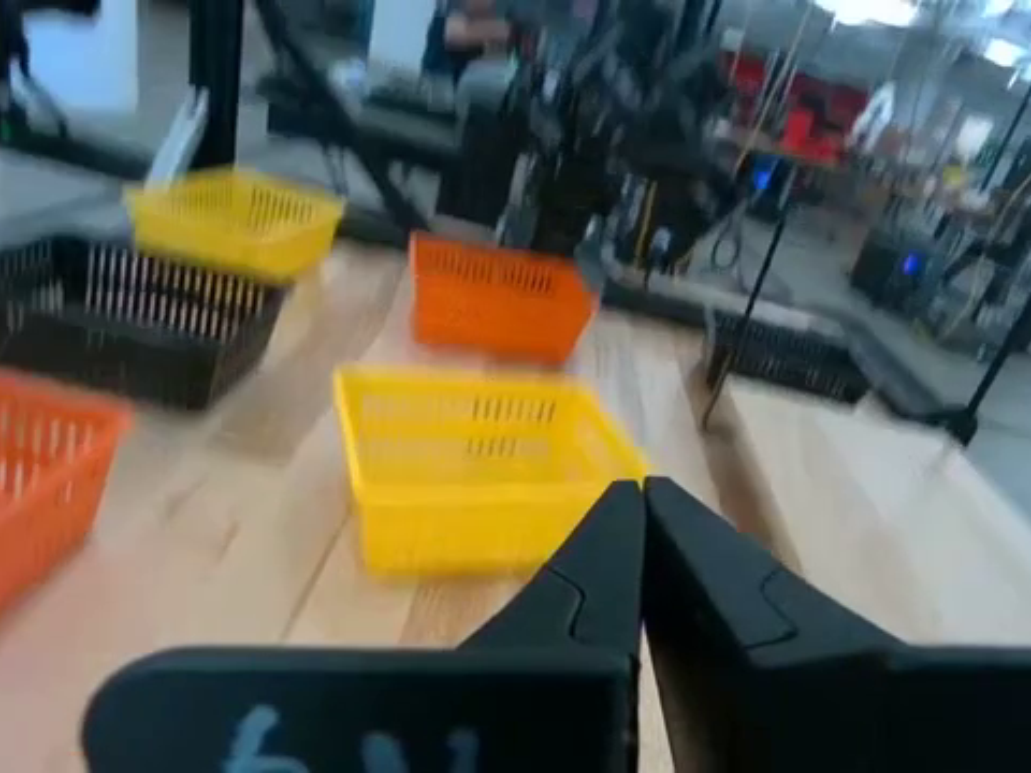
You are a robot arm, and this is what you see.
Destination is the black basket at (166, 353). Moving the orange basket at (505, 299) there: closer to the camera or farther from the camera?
closer

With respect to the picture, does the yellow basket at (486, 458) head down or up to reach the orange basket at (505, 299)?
up

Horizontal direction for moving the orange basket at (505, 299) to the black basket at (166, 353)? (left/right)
left

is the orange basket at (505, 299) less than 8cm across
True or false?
false

